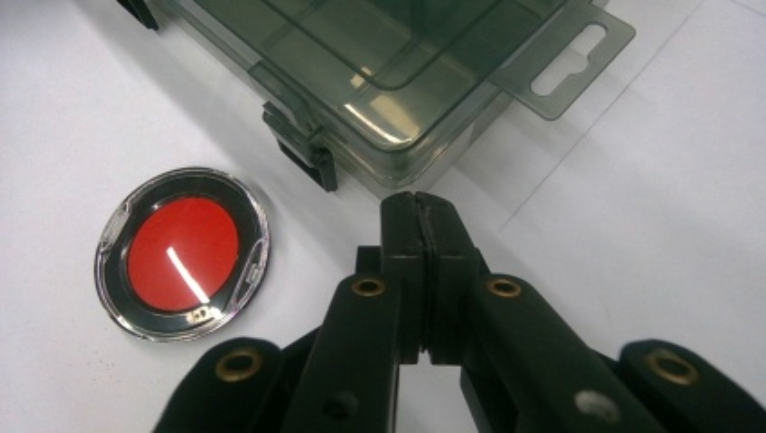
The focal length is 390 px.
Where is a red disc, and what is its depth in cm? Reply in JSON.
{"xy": [181, 255], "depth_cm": 13.4}
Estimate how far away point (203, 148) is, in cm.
15.6
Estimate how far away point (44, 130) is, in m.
0.165
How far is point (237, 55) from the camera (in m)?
0.121
